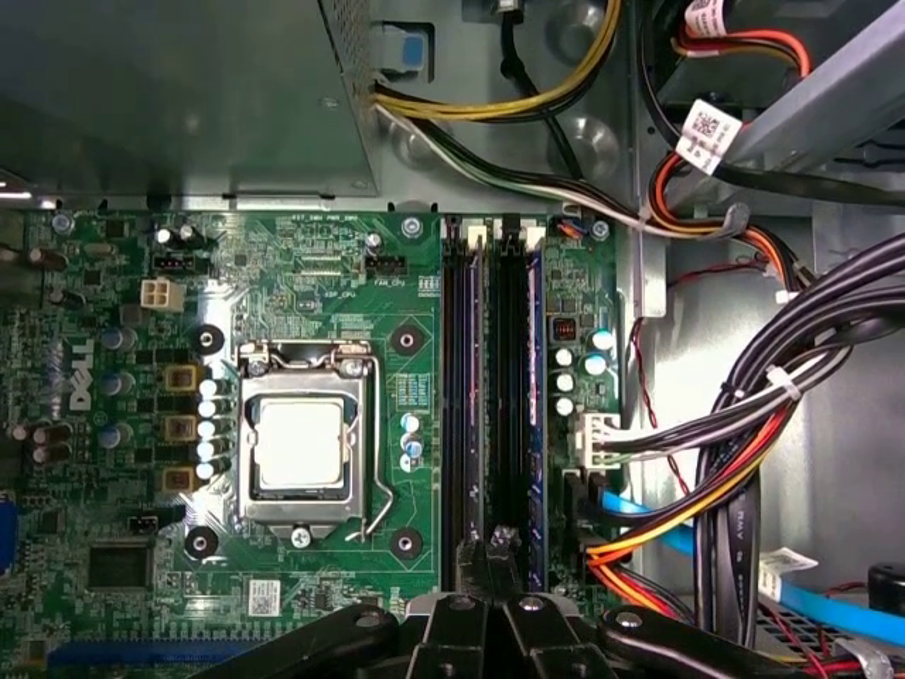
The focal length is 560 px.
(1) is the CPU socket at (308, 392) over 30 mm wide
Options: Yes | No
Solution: Yes
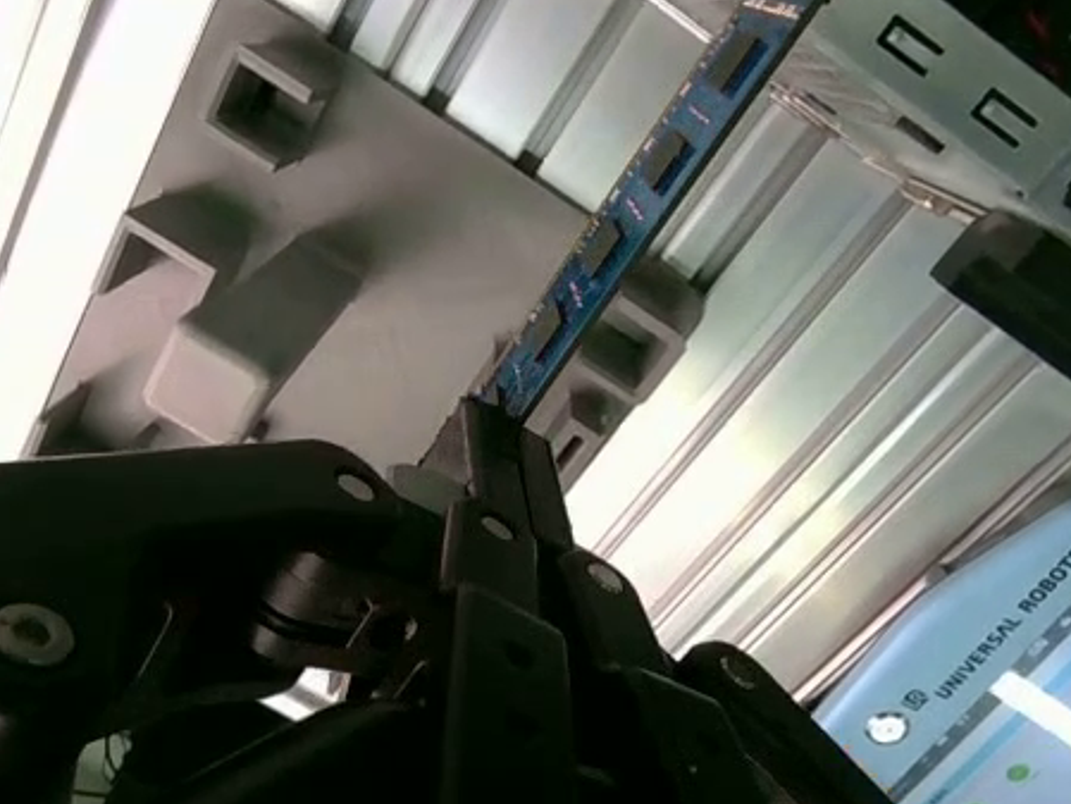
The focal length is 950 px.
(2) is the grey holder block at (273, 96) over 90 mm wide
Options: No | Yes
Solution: No
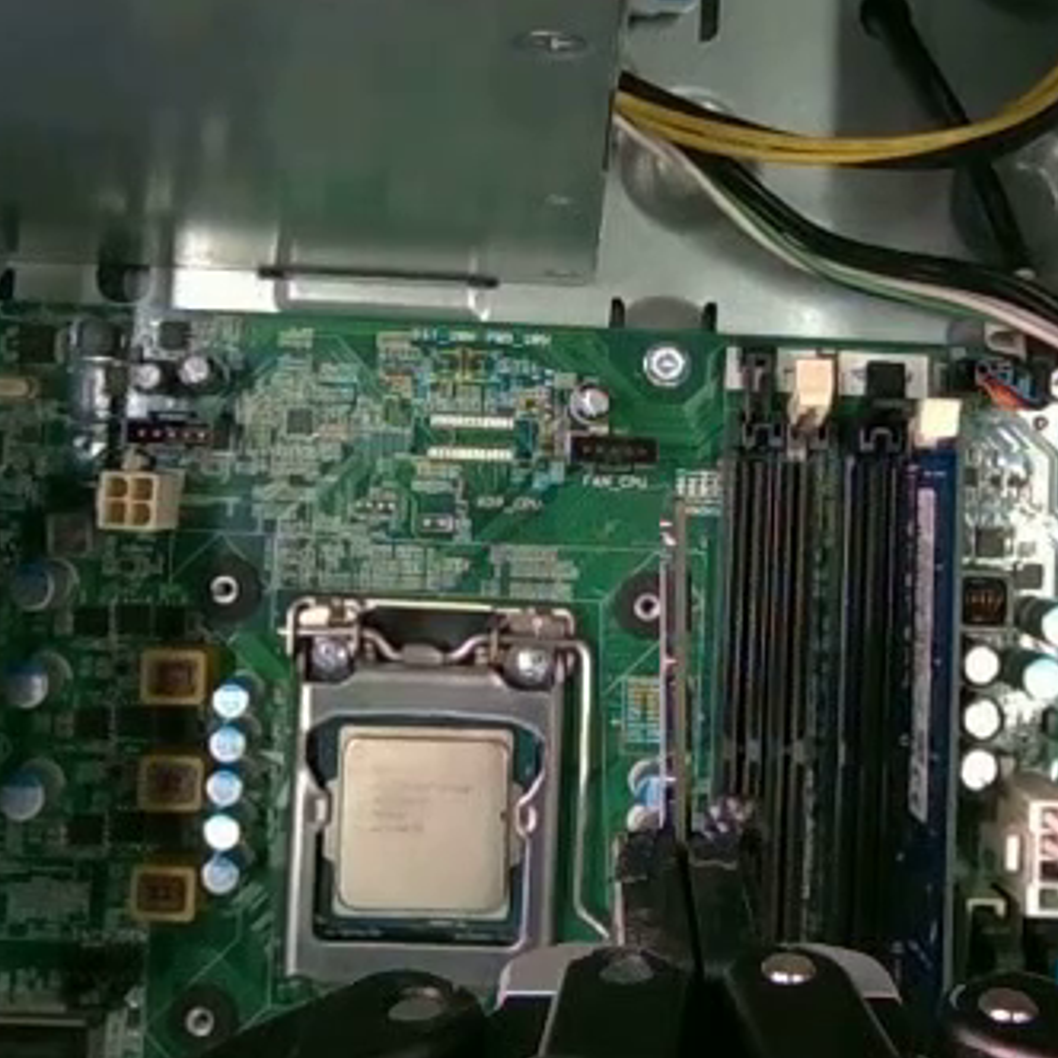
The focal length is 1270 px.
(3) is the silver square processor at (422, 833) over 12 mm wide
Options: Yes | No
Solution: Yes
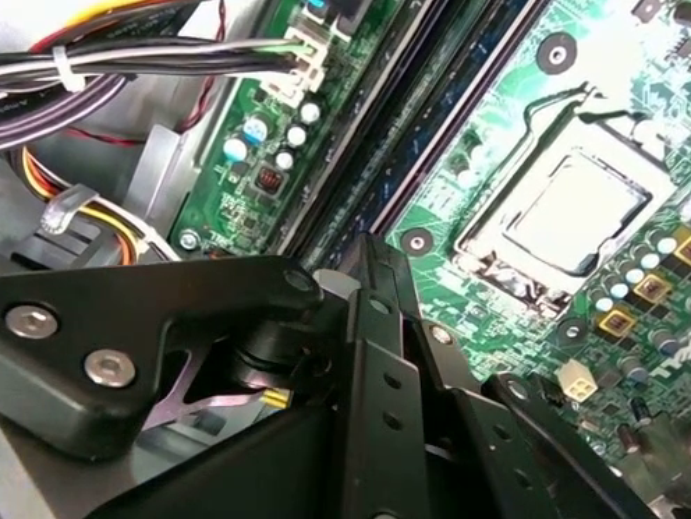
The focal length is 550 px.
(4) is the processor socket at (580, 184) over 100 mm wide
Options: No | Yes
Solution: No
